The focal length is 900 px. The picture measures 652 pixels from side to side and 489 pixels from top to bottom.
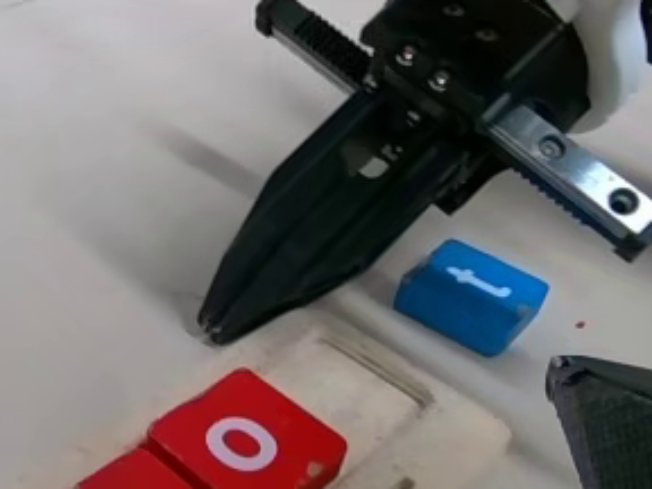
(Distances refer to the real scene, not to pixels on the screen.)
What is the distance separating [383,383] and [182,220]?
3.23 inches

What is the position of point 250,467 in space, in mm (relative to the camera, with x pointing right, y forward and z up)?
(-14, 172, -43)

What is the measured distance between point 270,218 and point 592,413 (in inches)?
5.08

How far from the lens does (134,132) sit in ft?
0.985

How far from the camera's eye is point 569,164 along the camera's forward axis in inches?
8.40

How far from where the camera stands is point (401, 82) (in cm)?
21.7

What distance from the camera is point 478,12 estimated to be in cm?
21.1

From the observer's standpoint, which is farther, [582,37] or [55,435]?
[582,37]

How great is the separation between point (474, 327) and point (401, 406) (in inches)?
1.39

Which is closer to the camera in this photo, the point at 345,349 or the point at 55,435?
the point at 55,435

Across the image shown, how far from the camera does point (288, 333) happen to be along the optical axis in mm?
227

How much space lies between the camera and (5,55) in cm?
33.6

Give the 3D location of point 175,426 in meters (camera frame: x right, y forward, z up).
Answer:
(-0.030, 0.176, -0.036)

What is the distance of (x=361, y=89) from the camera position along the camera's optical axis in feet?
0.752

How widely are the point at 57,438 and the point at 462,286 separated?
11.3cm

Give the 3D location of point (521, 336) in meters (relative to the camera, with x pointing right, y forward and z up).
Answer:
(0.051, 0.246, -0.025)

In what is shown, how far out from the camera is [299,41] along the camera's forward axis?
0.255 metres

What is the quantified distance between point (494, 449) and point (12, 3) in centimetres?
28.7

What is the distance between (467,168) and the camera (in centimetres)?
23.0
